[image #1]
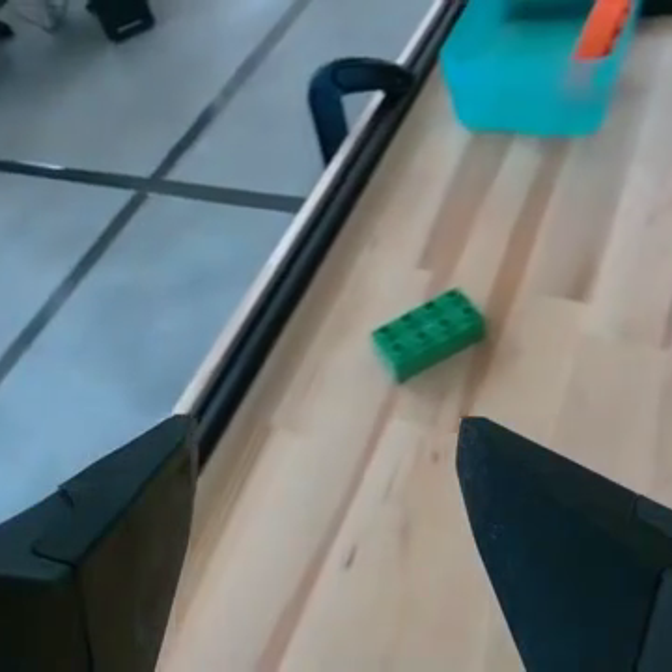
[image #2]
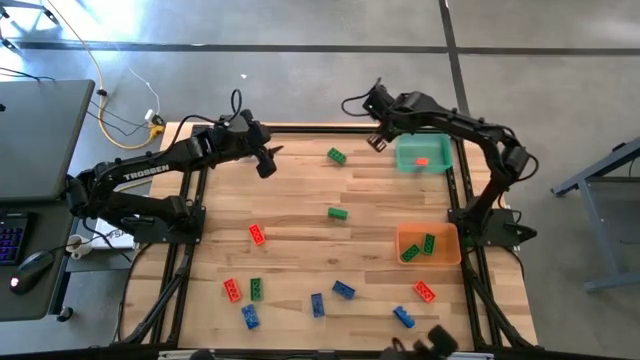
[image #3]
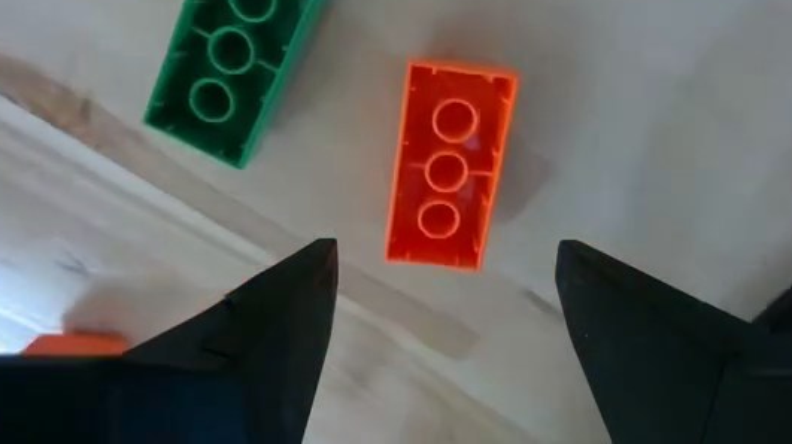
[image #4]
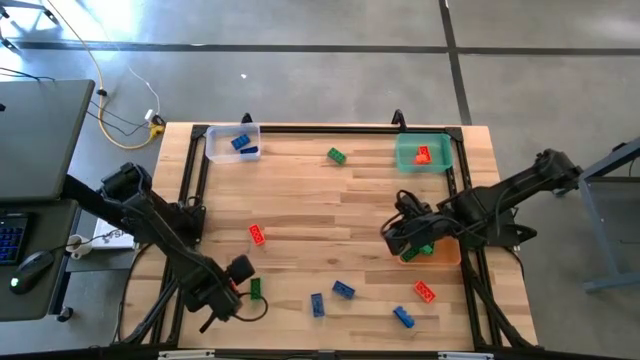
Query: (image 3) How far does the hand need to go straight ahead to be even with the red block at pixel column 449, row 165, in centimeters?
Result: Approx. 4.9 centimetres.
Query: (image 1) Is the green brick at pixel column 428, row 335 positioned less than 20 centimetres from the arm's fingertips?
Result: No.
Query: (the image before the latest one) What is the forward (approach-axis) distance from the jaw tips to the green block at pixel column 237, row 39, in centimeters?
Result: Approx. 5.2 centimetres.
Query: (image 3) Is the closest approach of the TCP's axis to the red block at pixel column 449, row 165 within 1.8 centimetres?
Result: Yes.
